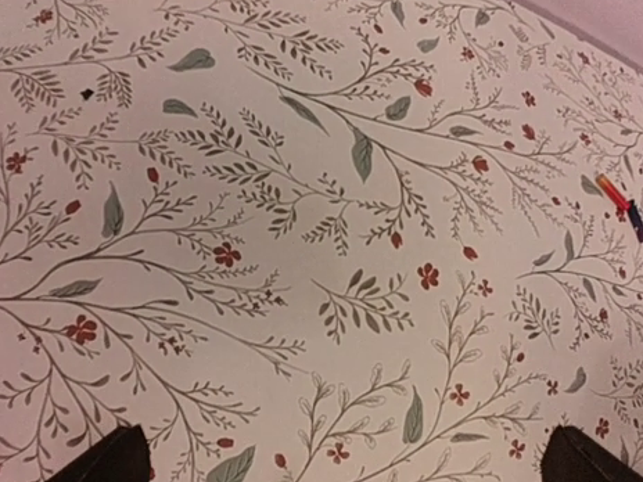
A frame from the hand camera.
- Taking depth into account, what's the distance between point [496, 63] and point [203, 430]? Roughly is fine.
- 38 centimetres.
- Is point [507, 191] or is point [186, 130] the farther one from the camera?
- Point [507, 191].
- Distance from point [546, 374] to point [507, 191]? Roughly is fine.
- 14 centimetres.
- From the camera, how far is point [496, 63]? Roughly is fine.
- 39 centimetres.
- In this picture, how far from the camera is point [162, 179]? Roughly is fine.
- 26 centimetres.
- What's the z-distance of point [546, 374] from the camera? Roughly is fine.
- 31 centimetres.
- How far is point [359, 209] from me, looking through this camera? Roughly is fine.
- 30 centimetres.
